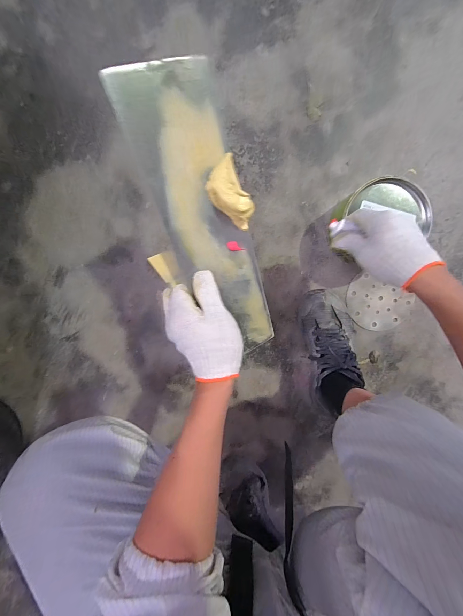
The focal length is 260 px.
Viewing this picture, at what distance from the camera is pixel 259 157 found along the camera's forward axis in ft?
1.70

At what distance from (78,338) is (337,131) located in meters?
0.72

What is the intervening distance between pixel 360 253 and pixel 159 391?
0.53m

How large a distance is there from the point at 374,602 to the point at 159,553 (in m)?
0.19

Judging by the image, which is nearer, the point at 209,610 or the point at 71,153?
the point at 209,610

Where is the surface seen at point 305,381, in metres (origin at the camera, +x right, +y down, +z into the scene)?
(0.173, 0.165, 0.582)

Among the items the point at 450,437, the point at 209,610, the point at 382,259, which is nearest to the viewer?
the point at 450,437

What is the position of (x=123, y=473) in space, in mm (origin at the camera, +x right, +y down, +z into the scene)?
(-141, 220, 358)

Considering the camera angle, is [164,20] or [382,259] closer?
[382,259]

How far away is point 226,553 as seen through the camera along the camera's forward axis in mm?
365

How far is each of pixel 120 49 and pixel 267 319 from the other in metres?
0.60

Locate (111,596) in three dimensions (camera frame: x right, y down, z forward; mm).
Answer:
(-102, 249, 236)

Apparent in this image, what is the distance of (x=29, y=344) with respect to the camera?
2.065 feet

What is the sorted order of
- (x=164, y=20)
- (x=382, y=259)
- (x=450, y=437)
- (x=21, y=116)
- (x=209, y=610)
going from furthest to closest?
1. (x=21, y=116)
2. (x=164, y=20)
3. (x=382, y=259)
4. (x=209, y=610)
5. (x=450, y=437)

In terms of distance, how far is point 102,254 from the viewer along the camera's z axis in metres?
0.57

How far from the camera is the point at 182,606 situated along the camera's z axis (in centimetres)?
23.1

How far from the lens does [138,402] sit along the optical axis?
626 millimetres

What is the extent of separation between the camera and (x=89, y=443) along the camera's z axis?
1.161 ft

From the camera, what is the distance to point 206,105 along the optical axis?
249 millimetres

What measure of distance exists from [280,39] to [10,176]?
622 mm

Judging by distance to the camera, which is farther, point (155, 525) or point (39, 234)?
point (39, 234)

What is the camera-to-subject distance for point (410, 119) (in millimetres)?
480
